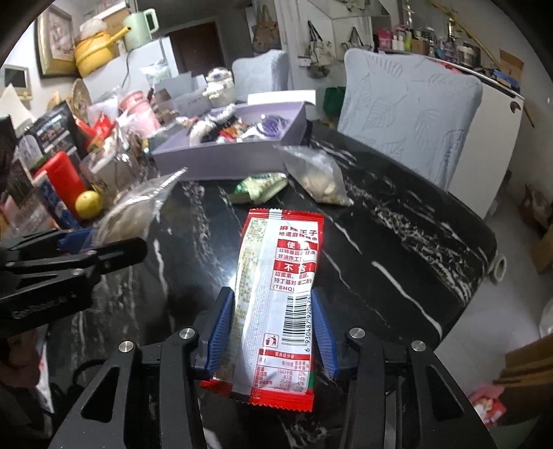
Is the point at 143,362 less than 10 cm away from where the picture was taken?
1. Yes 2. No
1.
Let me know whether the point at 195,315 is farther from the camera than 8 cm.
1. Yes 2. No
1.
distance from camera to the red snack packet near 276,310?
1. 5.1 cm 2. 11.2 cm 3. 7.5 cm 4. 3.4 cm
2.
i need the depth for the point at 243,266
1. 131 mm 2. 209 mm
1.
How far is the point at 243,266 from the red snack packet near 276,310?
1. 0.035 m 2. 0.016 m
1.
